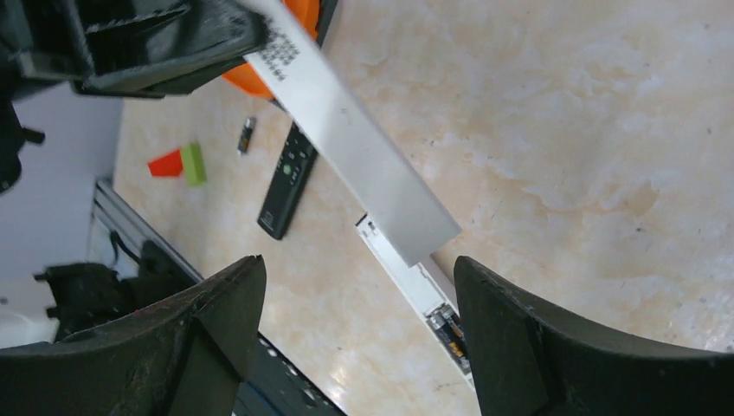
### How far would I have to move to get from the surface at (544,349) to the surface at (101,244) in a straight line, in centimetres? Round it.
78 centimetres

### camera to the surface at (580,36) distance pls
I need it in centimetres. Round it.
23 centimetres

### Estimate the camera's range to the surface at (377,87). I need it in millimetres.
315 millimetres

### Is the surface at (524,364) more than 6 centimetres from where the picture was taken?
Yes

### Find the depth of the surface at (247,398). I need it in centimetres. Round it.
44 centimetres

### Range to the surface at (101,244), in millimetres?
667 millimetres

